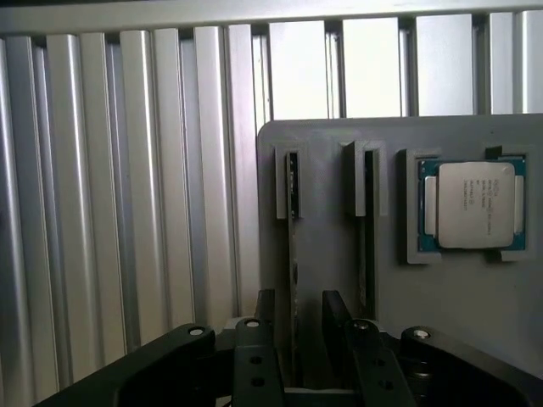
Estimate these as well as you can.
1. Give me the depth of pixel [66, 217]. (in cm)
18.8 centimetres
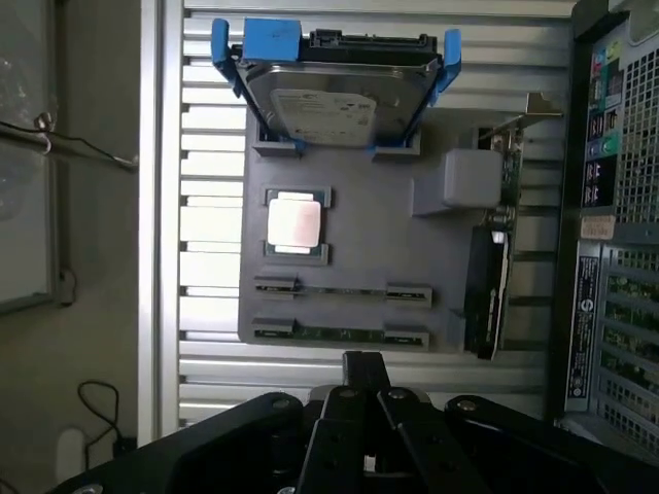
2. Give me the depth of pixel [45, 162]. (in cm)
111.1 centimetres
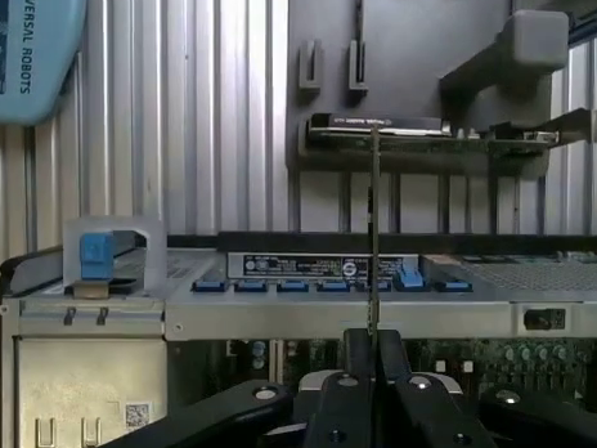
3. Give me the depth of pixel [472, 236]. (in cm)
38.0 centimetres
